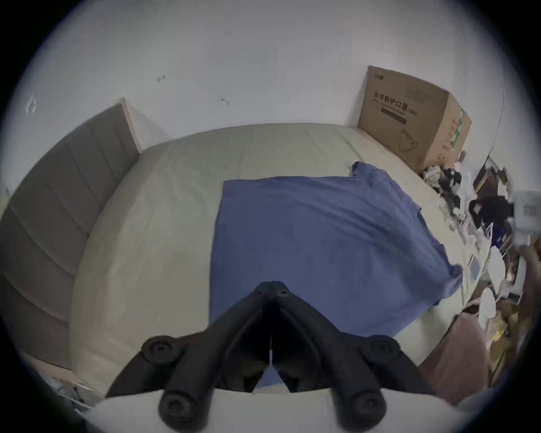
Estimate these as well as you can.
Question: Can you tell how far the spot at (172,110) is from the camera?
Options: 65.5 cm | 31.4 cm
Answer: 65.5 cm

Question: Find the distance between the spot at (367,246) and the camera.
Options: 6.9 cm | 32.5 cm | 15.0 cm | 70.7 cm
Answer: 32.5 cm

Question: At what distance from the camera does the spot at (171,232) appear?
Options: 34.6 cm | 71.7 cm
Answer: 34.6 cm

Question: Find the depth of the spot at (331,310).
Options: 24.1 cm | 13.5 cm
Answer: 24.1 cm

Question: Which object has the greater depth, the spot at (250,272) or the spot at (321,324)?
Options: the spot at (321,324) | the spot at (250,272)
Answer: the spot at (250,272)

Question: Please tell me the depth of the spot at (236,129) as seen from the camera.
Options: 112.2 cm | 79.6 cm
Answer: 79.6 cm

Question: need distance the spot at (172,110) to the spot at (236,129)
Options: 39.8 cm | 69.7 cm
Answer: 39.8 cm

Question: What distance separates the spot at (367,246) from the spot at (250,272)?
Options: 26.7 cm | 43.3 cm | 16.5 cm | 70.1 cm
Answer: 26.7 cm

